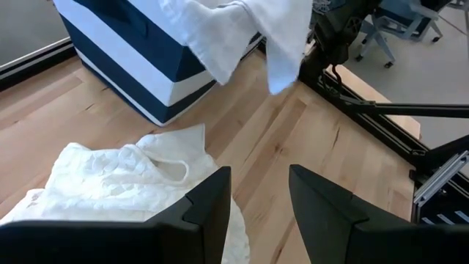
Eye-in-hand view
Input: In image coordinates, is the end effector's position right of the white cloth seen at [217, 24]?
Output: yes
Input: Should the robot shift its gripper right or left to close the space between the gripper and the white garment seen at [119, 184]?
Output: left
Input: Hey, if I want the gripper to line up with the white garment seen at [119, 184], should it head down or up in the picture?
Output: down
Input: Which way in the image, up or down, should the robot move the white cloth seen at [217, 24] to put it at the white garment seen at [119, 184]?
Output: down
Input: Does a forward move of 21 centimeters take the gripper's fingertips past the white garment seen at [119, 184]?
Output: yes
